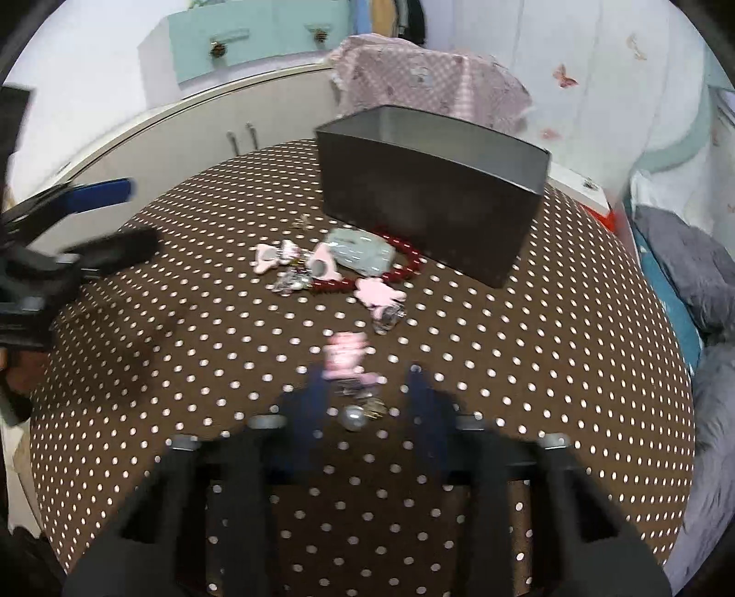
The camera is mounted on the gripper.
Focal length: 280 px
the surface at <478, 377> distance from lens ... 13 centimeters
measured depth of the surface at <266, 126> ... 71 centimeters
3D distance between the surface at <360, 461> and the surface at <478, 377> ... 7 centimeters
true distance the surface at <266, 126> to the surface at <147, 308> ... 78 centimeters
